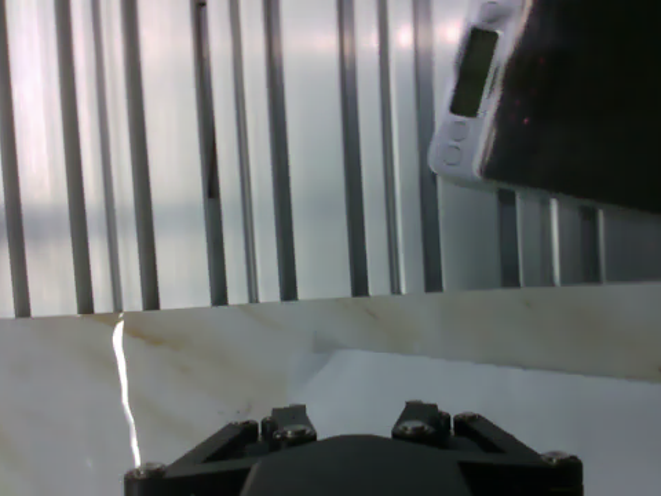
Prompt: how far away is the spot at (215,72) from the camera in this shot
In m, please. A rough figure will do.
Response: Roughly 0.36 m.

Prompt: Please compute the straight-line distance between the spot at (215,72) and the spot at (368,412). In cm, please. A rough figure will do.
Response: Around 21 cm.

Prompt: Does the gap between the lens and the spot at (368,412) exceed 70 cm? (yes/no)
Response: No.

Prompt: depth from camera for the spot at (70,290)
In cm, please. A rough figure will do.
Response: About 38 cm from the camera.

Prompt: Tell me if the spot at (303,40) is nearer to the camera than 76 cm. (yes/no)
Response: Yes.

